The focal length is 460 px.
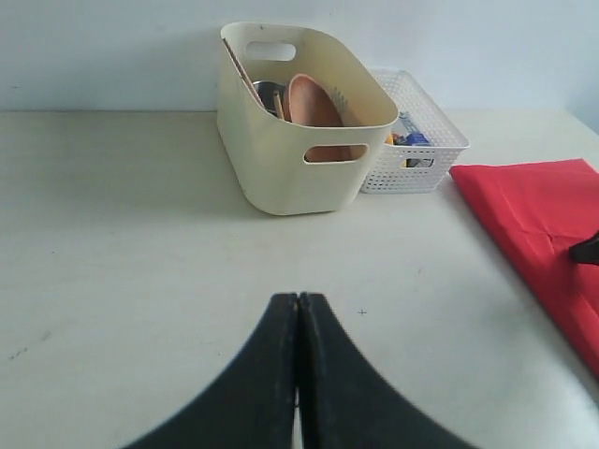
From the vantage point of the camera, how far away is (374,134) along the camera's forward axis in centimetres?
51.3

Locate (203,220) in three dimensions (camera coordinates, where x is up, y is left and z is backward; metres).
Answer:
(-0.019, 0.110, -0.537)

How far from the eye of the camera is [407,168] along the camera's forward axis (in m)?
0.633

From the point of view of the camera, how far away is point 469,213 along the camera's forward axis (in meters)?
0.662

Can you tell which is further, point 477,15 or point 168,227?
point 477,15

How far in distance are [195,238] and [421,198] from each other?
13.09 inches

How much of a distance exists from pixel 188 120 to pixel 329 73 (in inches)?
8.61

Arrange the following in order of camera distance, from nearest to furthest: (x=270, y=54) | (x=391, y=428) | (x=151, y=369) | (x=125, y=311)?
(x=391, y=428)
(x=151, y=369)
(x=125, y=311)
(x=270, y=54)

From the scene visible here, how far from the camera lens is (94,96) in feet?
2.057

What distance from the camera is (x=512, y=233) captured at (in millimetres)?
614

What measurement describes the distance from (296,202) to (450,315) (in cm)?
21.7

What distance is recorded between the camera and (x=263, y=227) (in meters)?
0.550

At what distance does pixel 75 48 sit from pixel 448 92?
24.53 inches

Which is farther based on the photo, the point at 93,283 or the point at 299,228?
the point at 299,228

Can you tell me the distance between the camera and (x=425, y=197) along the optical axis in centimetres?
66.8

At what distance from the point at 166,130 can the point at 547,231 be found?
543 millimetres

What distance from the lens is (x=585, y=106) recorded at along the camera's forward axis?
1.037m

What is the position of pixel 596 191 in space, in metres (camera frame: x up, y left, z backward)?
(0.020, -0.480, -0.747)

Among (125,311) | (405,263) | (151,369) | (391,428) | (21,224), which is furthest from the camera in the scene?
(405,263)

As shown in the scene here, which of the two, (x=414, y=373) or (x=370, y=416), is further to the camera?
(x=414, y=373)

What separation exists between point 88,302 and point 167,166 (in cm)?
21.6

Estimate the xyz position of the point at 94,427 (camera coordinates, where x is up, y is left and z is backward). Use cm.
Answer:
(-17.1, 15.5, -35.5)

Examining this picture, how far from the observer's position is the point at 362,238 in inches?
22.65
